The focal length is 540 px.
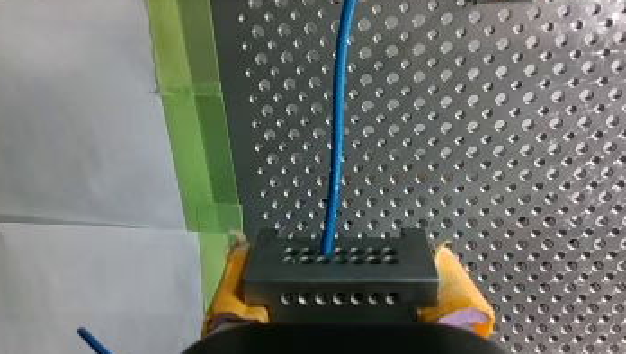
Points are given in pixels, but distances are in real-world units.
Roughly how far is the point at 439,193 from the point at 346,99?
107 millimetres

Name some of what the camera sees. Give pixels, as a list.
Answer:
- grey connector (340,268)
- blue cable (339,124)

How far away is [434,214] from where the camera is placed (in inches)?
17.37

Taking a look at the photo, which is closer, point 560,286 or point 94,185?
point 560,286

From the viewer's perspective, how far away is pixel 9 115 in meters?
0.472

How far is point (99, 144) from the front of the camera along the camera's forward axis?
1.529 ft

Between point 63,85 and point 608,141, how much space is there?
1.415 feet

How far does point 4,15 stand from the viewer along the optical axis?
0.442m

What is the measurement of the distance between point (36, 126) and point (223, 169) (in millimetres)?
165

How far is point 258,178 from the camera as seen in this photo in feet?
1.487

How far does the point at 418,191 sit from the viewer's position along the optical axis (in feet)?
1.433

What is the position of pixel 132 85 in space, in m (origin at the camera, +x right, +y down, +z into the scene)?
(-0.145, -0.073, 0.444)

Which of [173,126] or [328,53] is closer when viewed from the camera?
[328,53]

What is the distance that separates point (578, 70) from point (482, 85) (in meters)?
0.067

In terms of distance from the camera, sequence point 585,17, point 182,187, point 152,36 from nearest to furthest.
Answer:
1. point 585,17
2. point 152,36
3. point 182,187

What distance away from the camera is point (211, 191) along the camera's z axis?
462 mm

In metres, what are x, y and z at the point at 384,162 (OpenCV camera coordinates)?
(0.057, -0.012, 0.433)

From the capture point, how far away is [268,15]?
0.410m
